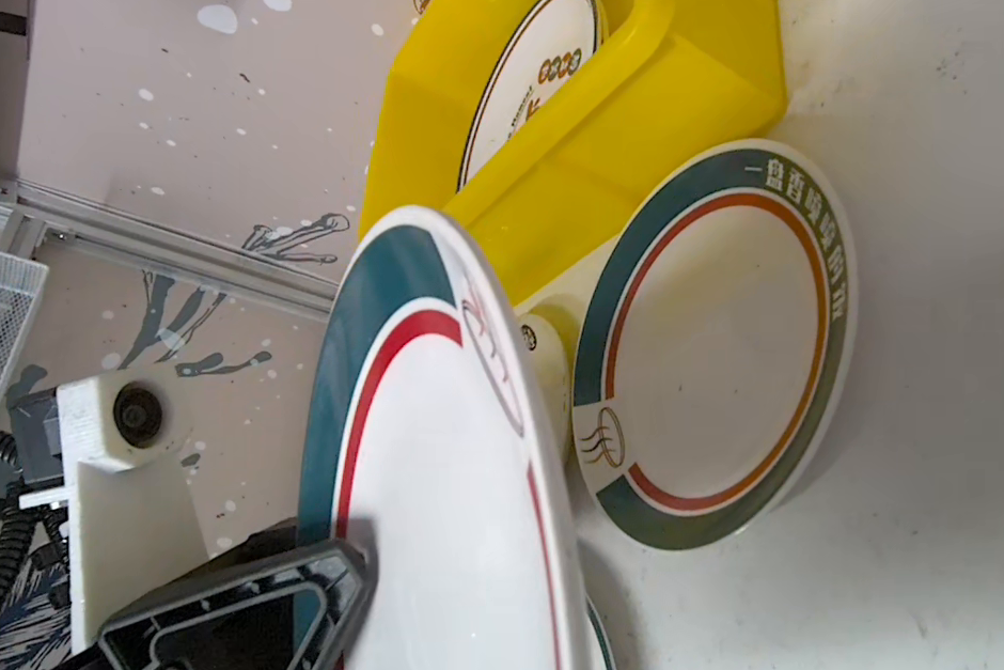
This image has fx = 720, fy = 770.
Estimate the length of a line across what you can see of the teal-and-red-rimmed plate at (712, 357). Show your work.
Actual span: about 17.7 cm
Edge pixels: (644, 542), (785, 146)
Span in pixels = sqrt((785 - 644)^2 + (542 - 146)^2) = 420 px
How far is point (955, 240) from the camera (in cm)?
25.6
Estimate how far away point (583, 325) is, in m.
0.41
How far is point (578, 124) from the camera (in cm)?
33.4
